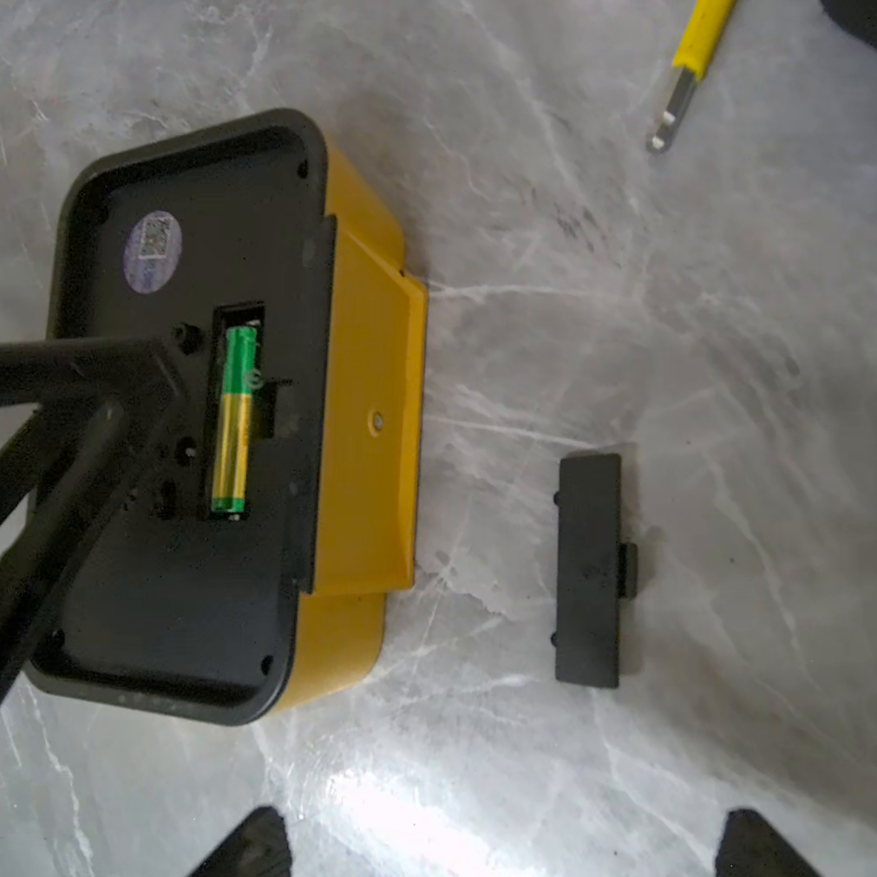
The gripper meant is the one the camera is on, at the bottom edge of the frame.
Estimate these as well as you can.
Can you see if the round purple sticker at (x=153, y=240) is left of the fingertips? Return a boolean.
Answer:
true
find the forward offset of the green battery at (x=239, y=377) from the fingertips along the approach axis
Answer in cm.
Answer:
approx. 9.1 centimetres
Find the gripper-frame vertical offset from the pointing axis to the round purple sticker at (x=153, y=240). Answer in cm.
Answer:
up by 7.7 centimetres
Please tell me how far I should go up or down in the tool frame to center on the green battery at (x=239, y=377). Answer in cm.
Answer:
up by 4.7 centimetres
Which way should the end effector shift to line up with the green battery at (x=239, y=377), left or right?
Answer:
left
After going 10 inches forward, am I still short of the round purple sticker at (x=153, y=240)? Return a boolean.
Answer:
false
